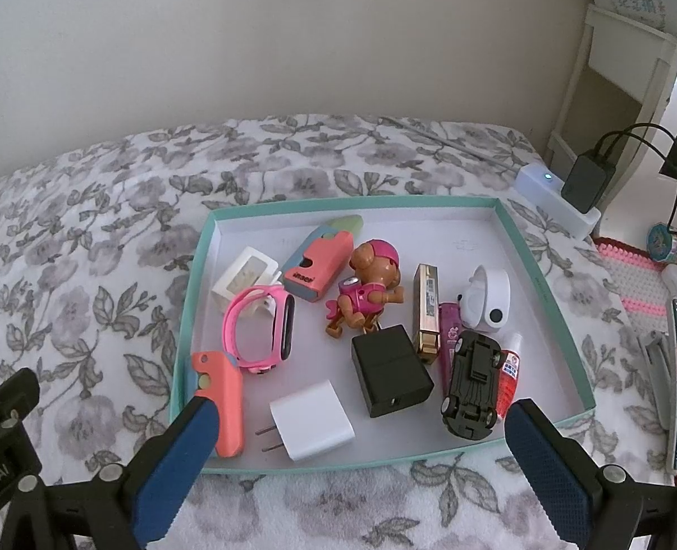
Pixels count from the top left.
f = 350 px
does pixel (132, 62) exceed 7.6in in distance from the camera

yes

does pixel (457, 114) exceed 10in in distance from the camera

yes

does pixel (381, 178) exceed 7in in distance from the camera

yes

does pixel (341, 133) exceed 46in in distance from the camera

no

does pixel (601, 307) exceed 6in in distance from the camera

yes

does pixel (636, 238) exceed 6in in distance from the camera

yes

